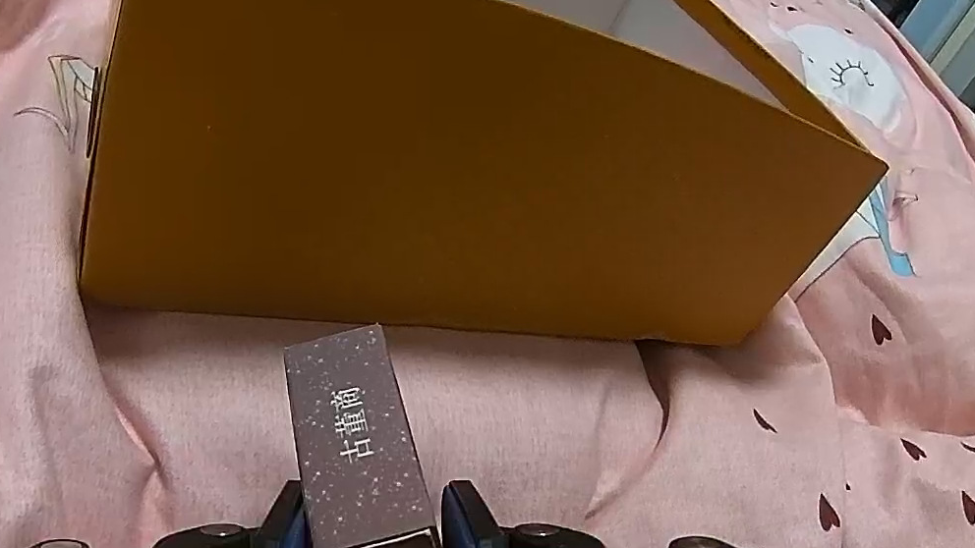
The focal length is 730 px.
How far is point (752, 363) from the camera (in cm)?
31.9
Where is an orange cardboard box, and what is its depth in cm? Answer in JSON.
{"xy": [568, 146], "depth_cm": 20.7}
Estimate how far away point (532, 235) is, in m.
0.232
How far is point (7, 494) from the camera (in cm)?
15.4
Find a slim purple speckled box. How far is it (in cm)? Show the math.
Position in the image: (367, 501)
Edge pixels: (311, 534), (428, 501)
Span in pixels = sqrt((428 - 311)^2 + (534 - 501)^2) = 122 px
Actual span ≈ 2.1 cm
Distance = focal length * actual span / span in pixels = 730 * 2.1 / 122 = 12.6 cm
